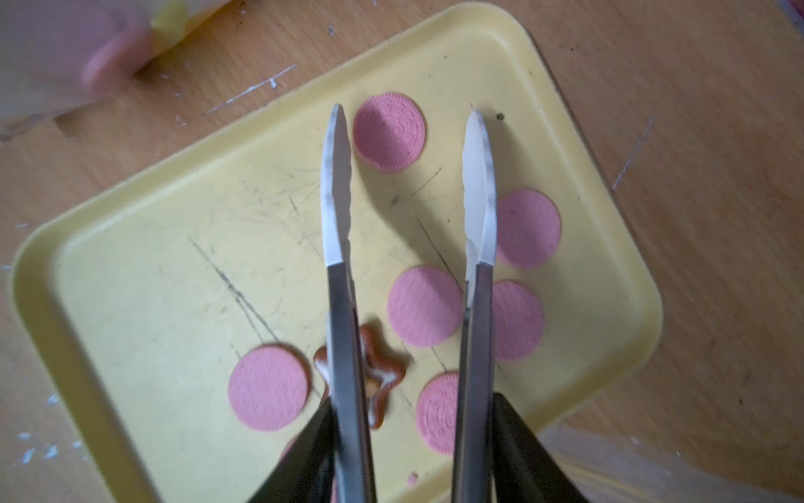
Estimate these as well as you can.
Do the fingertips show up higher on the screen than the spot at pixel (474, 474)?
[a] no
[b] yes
[b]
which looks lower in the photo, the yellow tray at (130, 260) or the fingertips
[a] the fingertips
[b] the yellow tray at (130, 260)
[a]
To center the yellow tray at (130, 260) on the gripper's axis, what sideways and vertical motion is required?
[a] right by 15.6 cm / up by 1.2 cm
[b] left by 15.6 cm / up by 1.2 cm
[b]
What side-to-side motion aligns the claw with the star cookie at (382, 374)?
left by 1.4 cm
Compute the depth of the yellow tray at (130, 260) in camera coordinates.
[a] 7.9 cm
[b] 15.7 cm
[b]
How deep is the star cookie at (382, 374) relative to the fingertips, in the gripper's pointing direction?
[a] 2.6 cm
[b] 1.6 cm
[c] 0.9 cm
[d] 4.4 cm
[d]
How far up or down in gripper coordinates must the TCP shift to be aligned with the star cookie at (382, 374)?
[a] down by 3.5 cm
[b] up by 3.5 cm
[a]
